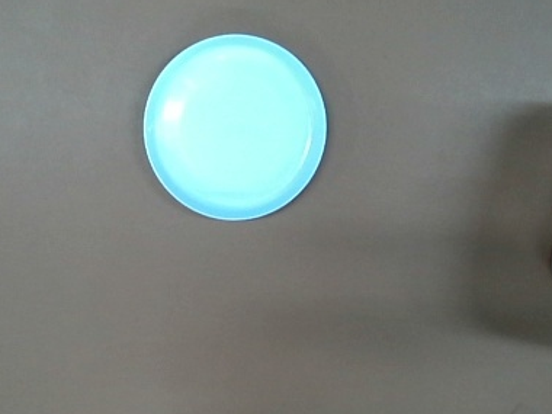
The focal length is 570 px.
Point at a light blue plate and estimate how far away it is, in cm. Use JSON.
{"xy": [237, 109], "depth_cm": 57.9}
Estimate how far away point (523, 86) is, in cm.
58.0
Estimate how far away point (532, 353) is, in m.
0.627
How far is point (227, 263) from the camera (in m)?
0.611
